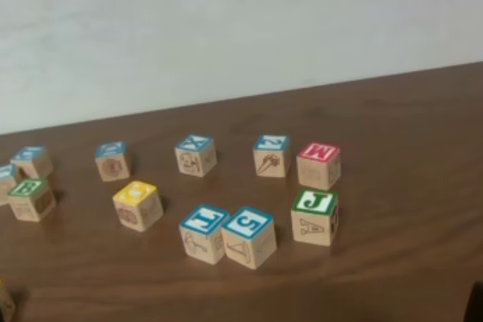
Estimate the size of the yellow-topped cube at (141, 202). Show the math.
Physical size ~ 4.4 cm
Edges: (120, 220), (157, 190)
Size in pixels = sqrt((157 - 120)**2 + (220 - 190)**2) = 48 px
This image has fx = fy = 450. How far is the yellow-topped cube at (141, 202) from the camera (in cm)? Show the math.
Distance = focal length * physical size / size in pixels = 450 * 4.4 / 48 = 41.3 cm
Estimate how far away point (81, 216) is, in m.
0.433
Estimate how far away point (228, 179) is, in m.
0.450
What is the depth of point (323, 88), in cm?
60.4
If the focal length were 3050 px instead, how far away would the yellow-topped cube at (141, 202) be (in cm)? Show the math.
Distance = focal length * physical size / size in pixels = 3050 * 4.4 / 48 = 279.6 cm
